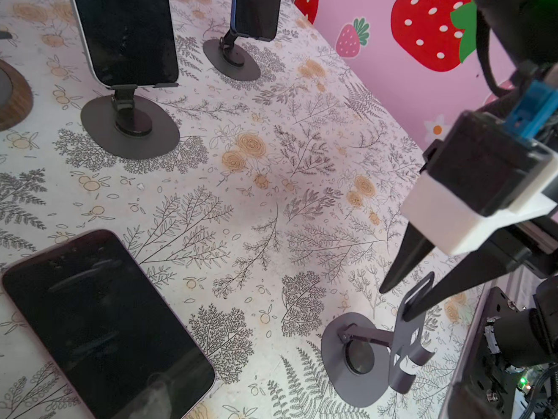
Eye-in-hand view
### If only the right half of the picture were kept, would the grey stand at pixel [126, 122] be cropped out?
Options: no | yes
yes

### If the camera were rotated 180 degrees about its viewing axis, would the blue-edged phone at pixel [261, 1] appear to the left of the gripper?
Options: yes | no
no

